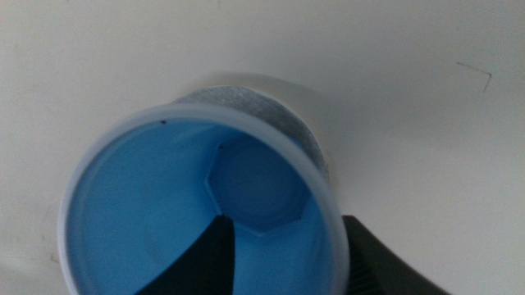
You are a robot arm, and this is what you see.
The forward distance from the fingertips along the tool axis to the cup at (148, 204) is 2 cm.
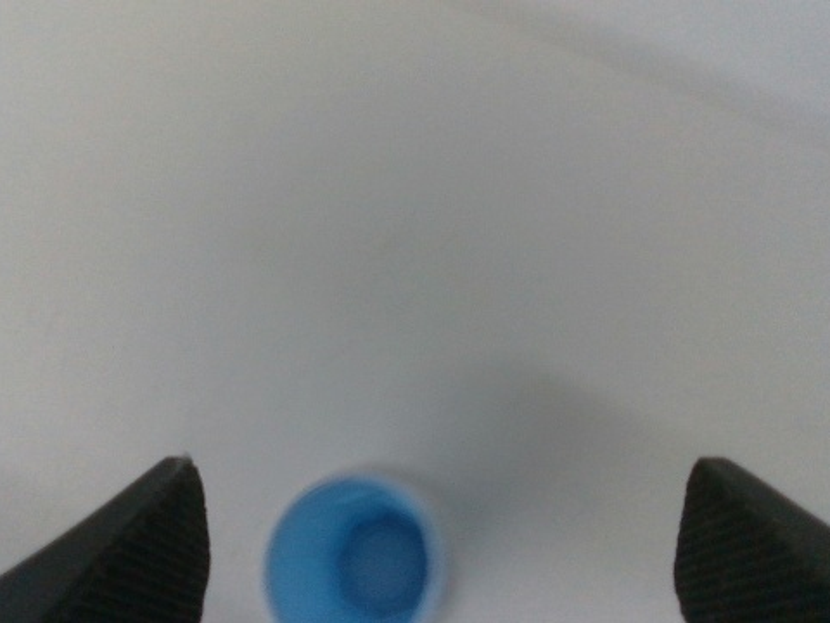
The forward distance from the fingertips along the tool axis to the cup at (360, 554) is 20 cm.
